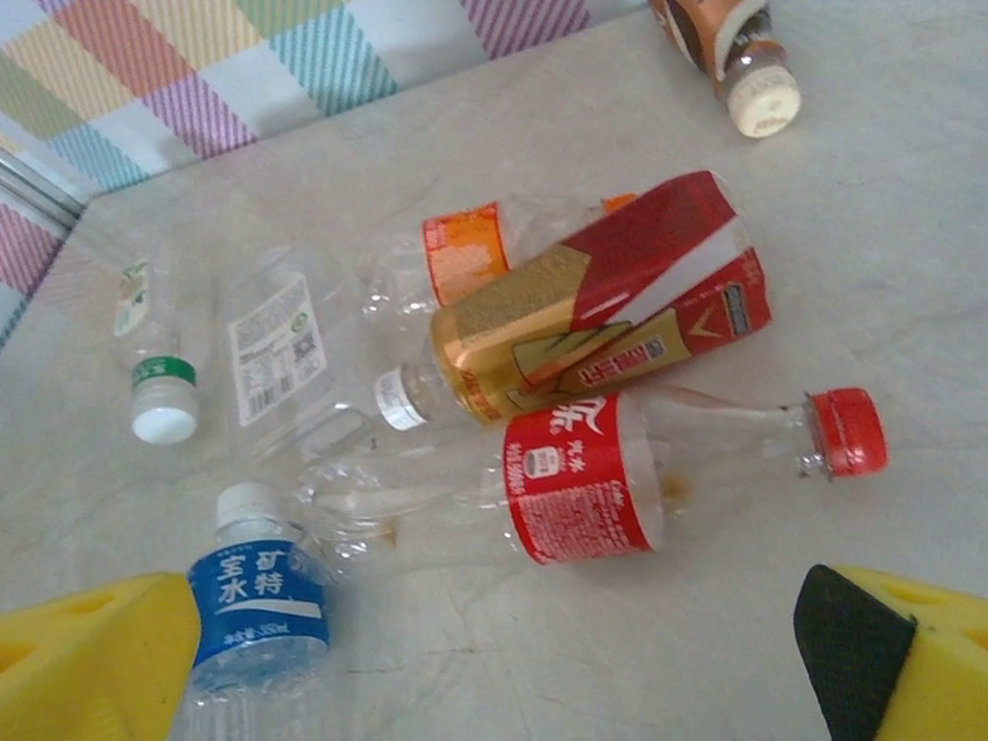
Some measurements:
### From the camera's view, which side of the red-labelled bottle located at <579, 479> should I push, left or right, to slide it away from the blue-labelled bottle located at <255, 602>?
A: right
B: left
B: left

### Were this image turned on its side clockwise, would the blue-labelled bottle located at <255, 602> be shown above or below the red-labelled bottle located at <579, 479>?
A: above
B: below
A: above

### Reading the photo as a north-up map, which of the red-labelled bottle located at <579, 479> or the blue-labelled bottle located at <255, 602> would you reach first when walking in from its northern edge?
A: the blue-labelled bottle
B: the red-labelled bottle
B: the red-labelled bottle

